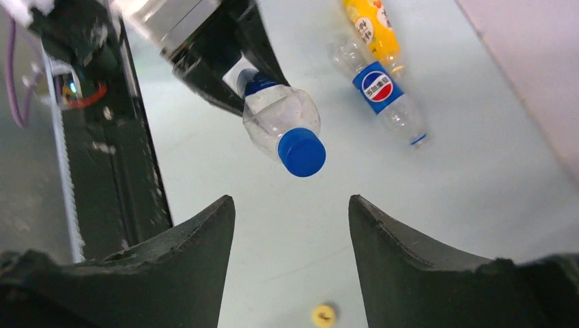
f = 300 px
- In pixel coordinates where y counts downward from the top row, which of the small yellow cap located at (324, 313) or the blue cap located at (300, 147) has the larger y value?
- the small yellow cap
- Suppose both were swapped for identical balls at the same spots. Which ball would appear tinier, the blue cap located at (300, 147) or the small yellow cap located at (324, 313)?
- the small yellow cap
